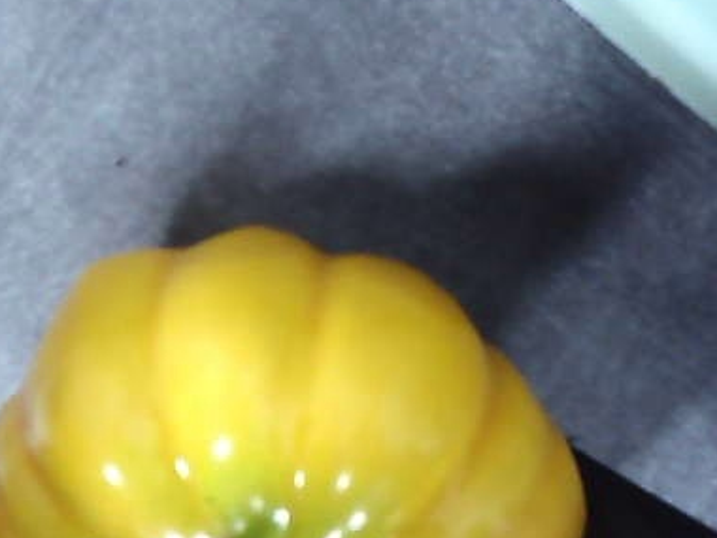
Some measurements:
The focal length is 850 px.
alignment offset from the gripper's centerline to the pumpkin seen at [268, 389] = left by 0.1 cm, up by 2.9 cm
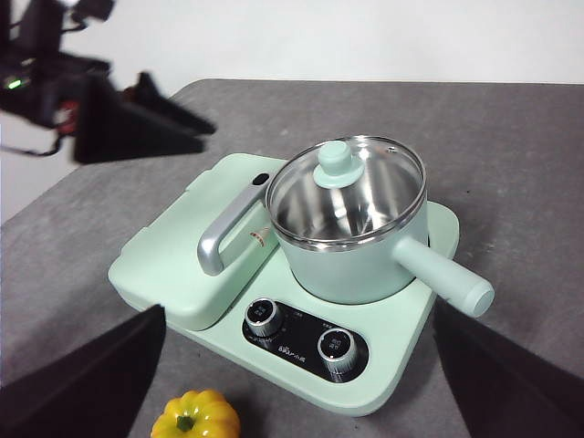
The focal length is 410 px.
alignment offset from the gripper's centerline to the pumpkin seen at [196, 417] = left by 9.1 cm, down by 22.5 cm
